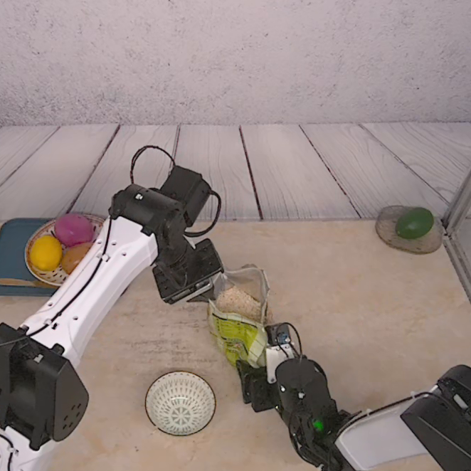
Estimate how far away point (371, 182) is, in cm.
118.9
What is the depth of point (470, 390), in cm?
53.4
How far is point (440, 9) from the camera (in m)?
0.91
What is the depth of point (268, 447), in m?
0.90
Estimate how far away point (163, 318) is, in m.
1.07
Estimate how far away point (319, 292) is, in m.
1.11
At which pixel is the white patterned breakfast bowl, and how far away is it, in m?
(178, 403), 0.940 m
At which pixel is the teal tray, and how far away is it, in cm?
(6, 259), 116.0 cm
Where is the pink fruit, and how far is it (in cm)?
(72, 229), 113.1 cm
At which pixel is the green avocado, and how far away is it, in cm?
(415, 223), 118.1 cm
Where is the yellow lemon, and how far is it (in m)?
(45, 252), 1.112 m
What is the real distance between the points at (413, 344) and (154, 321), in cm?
50.0
